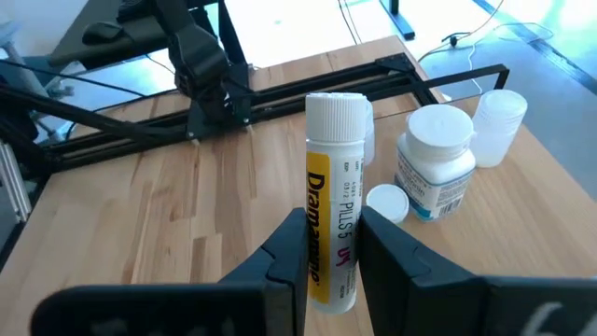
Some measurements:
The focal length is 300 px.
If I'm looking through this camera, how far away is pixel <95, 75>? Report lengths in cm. 83.9
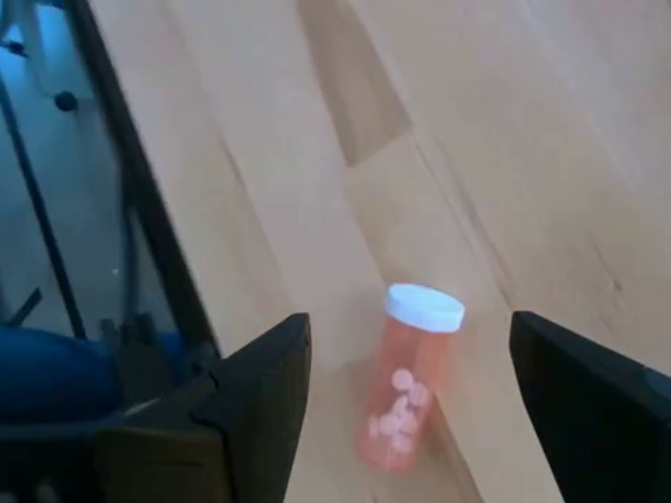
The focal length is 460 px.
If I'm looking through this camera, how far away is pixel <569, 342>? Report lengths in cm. 8.4
